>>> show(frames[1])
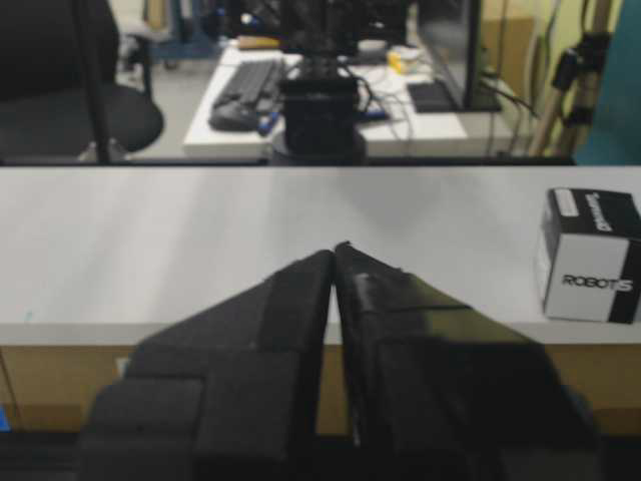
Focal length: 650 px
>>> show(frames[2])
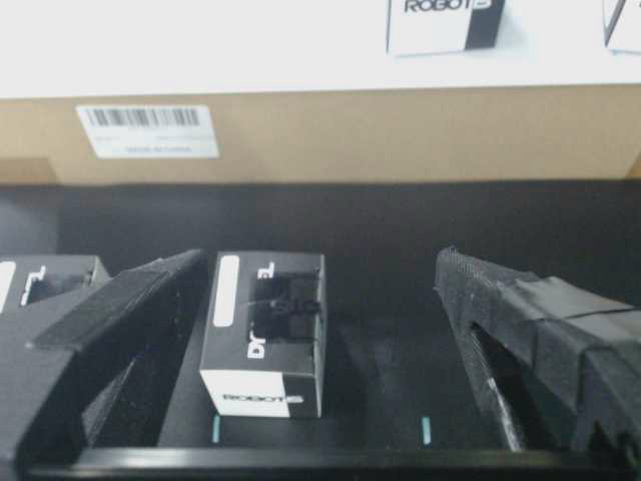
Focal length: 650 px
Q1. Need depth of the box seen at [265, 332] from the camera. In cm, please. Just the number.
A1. 28.2

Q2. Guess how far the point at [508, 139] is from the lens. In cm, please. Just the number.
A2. 36.6

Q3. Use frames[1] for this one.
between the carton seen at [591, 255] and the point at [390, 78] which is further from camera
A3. point at [390, 78]

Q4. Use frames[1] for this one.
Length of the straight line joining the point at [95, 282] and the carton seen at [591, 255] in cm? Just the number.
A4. 29.8

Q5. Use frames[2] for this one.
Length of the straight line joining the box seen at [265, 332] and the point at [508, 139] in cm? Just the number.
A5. 18.3

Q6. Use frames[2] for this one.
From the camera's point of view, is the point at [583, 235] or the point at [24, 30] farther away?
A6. point at [583, 235]

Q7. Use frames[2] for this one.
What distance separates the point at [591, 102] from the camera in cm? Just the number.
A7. 34.2

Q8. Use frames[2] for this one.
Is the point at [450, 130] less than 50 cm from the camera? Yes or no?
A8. Yes

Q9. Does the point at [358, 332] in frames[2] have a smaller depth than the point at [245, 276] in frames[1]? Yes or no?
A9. Yes

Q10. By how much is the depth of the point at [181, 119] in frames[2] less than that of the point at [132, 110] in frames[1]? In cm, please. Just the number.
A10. 109.0

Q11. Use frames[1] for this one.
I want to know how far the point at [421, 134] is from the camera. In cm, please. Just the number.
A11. 116.3

